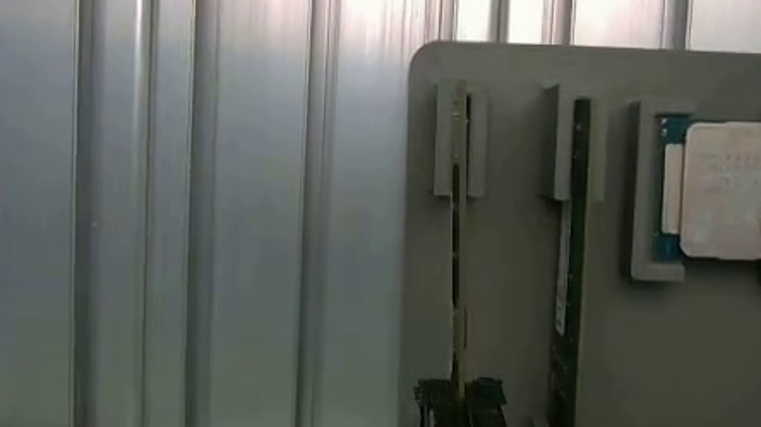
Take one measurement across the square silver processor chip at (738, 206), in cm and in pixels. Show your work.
True size ≈ 4.4 cm
Endpoints: (736, 260), (743, 123)
Apparent size = sqrt((743 - 736)^2 + (260 - 123)^2) = 137 px
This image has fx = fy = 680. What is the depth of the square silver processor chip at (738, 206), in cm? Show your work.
Depth = focal length * true size / apparent size = 680 * 4.4 / 137 = 21.8 cm
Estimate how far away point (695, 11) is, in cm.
22.9
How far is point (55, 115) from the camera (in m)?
0.232
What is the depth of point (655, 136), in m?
0.215
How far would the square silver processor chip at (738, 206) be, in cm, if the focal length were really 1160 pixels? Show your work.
Depth = focal length * true size / apparent size = 1160 * 4.4 / 137 = 37.3 cm
